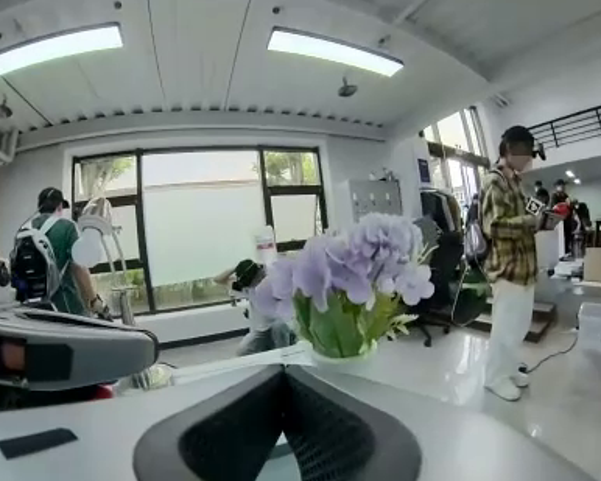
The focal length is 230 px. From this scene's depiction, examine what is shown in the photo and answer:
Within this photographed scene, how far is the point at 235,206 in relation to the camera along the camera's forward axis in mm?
3092

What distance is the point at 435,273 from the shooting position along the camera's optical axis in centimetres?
216.5

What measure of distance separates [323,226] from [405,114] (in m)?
2.169

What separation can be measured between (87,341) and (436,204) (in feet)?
14.270

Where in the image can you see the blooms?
(347, 260)

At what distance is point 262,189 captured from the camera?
127.30 inches

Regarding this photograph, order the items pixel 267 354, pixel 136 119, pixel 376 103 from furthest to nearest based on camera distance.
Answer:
pixel 376 103, pixel 136 119, pixel 267 354

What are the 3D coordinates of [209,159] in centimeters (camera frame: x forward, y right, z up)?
(298.9, -122.1, 110.8)

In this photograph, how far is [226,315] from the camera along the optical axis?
8.482 ft

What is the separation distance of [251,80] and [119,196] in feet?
7.022

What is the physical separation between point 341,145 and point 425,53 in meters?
1.725

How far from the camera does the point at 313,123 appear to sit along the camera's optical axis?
318.5 cm

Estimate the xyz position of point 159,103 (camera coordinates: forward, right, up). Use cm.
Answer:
(228.0, -160.7, 161.3)

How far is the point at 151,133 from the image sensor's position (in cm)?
247.2

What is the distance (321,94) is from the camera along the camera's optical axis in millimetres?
2670

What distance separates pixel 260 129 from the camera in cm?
300.1

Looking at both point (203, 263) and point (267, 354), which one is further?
point (203, 263)

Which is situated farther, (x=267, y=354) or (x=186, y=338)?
(x=186, y=338)
